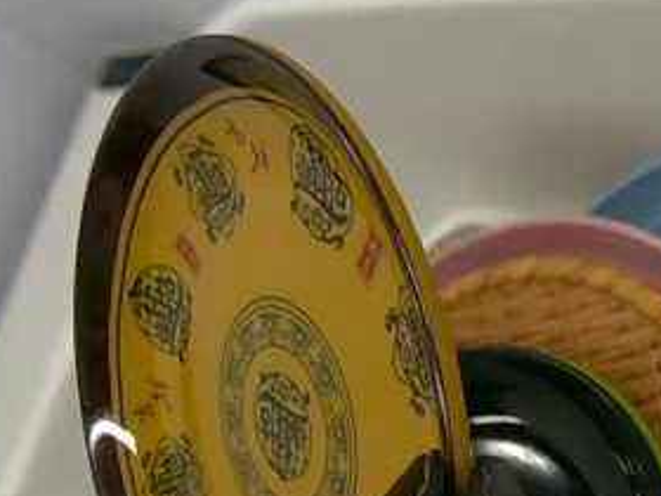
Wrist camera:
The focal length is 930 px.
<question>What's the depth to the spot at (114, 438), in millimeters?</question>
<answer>227 millimeters</answer>
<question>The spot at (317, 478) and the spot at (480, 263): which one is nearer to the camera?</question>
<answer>the spot at (317, 478)</answer>
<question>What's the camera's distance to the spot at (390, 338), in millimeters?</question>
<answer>159 millimeters</answer>
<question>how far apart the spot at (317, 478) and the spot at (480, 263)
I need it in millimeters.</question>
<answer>166 millimeters</answer>
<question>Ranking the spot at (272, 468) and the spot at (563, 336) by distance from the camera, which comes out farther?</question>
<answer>the spot at (563, 336)</answer>
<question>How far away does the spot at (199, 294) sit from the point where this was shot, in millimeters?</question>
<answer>208 millimeters</answer>
